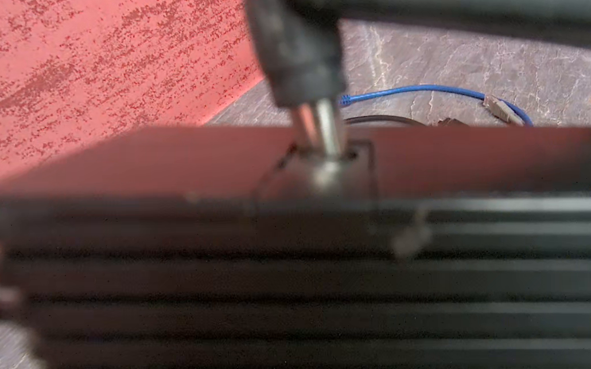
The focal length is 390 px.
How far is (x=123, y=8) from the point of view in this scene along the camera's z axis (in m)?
0.53

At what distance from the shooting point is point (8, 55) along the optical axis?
470mm

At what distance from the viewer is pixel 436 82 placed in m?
0.48

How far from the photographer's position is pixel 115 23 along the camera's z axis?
523 millimetres

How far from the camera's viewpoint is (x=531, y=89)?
16.24 inches

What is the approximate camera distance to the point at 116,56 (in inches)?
20.99

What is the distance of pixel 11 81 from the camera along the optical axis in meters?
0.48

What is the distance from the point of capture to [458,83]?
0.47 metres
